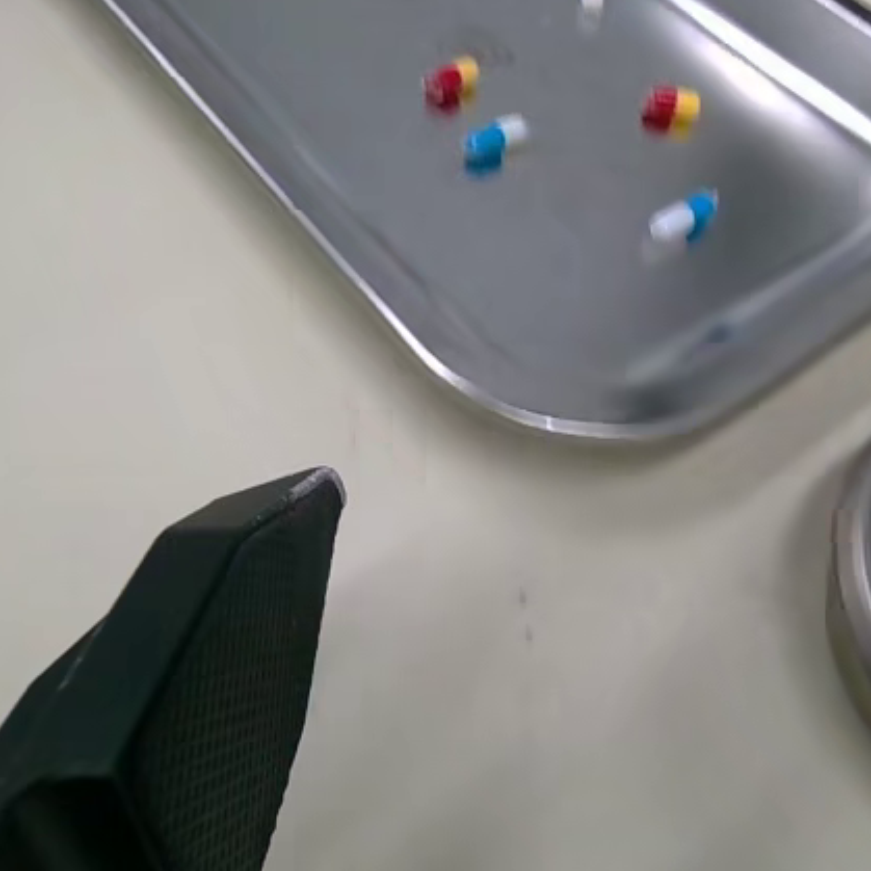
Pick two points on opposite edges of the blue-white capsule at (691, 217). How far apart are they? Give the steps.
True size: about 2.2 cm
Edges: (651, 238), (716, 205)
Size in pixels = sqrt((716 - 651)^2 + (238 - 205)^2) = 73 px
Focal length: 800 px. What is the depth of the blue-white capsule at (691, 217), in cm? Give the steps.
Depth = focal length * true size / size in pixels = 800 * 2.2 / 73 = 24.1 cm
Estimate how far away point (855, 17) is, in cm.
26.3
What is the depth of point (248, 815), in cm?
7.1
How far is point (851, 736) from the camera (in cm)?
15.6
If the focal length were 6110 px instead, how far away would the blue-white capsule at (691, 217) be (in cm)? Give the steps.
Depth = focal length * true size / size in pixels = 6110 * 2.2 / 73 = 184.1 cm
